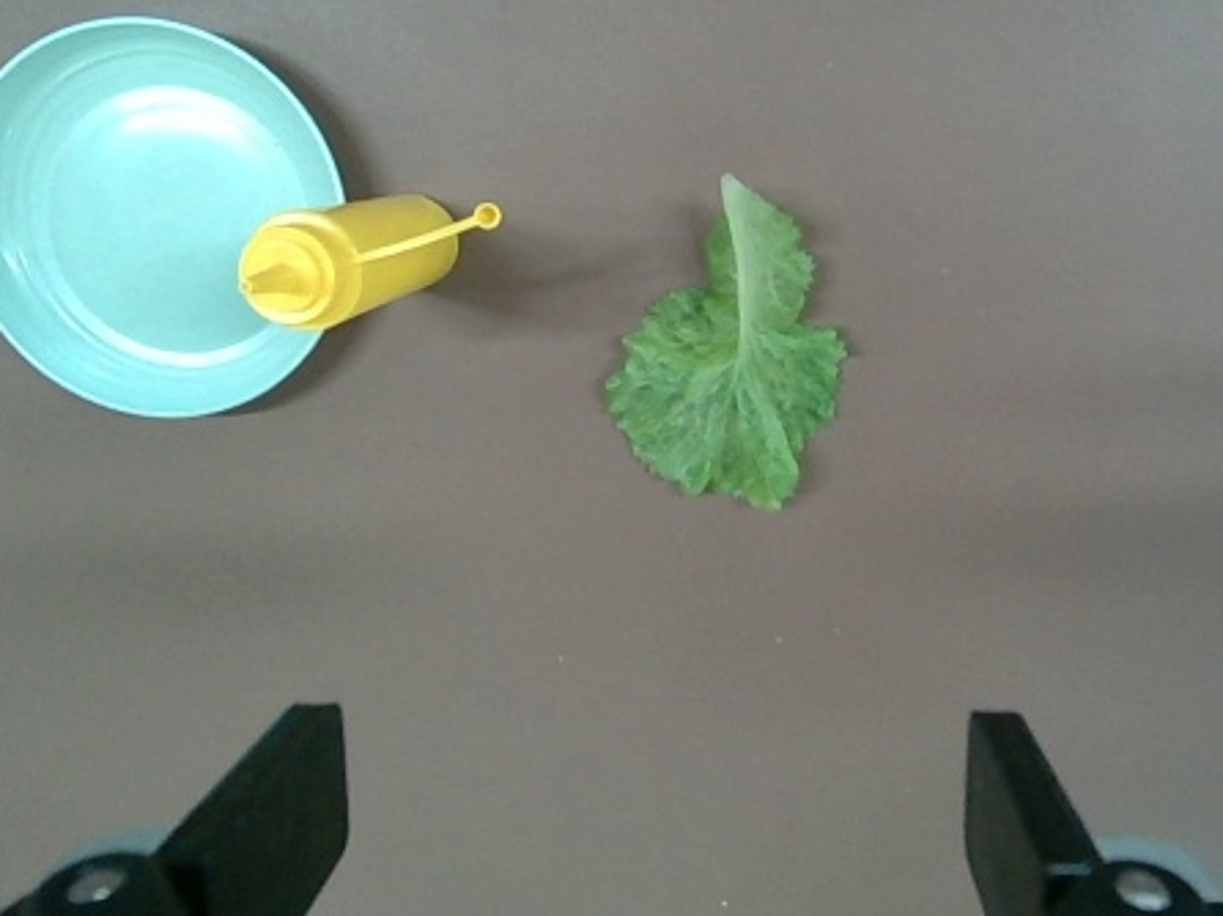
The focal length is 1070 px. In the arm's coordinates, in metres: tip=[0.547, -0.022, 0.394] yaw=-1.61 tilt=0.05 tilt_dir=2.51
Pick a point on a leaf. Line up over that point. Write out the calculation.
Leaf: pixel (725, 385)
Where the gripper would land: (730, 345)
Offset right in the picture: about -0.003 m
Offset up in the picture: about -0.020 m
Picture right, in the arm's axes = (cos(yaw), sin(yaw)) = (cos(-1.61), sin(-1.61)) = (-0.039, -0.999)
Picture up, in the arm's axes = (-sin(yaw), cos(yaw)) = (0.999, -0.039)
Move = offset right * picture right + offset up * picture up = -0.003 * (-0.039, -0.999) + (-0.020) * (0.999, -0.039) = (-0.020, 0.004) m
New position = tip + move = (0.547, -0.022) + (-0.020, 0.004) = (0.527, -0.018) m
Distance to move = sqrt((-0.020)^2 + 0.004^2) = 0.02040 m
Lined up to begin with (within 0.02 m)? 0.02040 >= 0.02, so no
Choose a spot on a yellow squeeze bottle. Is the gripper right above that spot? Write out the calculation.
Yellow squeeze bottle: pixel (319, 264)
Where the gripper would land: (730, 345)
Offset right in the picture: about -0.151 m
Offset up in the picture: about 0.055 m
Picture right, in the arm's axes = (cos(yaw), sin(yaw)) = (cos(-1.61), sin(-1.61)) = (-0.039, -0.999)
Picture up, in the arm's axes = (-sin(yaw), cos(yaw)) = (0.999, -0.039)
Move = offset right * picture right + offset up * picture up = -0.151 * (-0.039, -0.999) + 0.055 * (0.999, -0.039) = (0.061, 0.149) m
New position = tip + move = (0.547, -0.022) + (0.061, 0.149) = (0.608, 0.127) m
Distance to move = sqrt(0.061^2 + 0.149^2) = 0.161 m
Lined up (within 0.02 m)? 0.161 >= 0.02, so no
